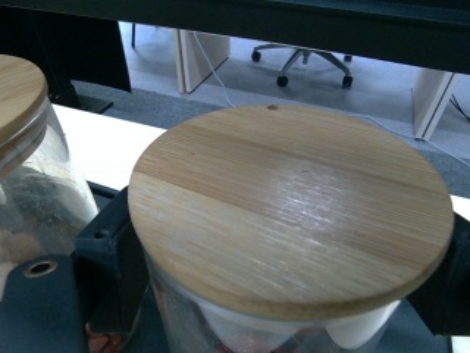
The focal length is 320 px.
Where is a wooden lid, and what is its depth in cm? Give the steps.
Position in the image: (291, 206)
Opposite edges: (131, 213), (451, 213)
Size in the image = 451 - 131 = 320 px
Actual size: about 6.3 cm
Distance from the camera = focal length * actual size / size in the image = 320 * 6.3 / 320 = 6.3 cm
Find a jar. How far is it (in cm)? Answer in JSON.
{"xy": [12, 208], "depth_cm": 10.0}
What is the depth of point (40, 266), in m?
0.07
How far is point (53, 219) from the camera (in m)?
0.12
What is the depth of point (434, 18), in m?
0.11
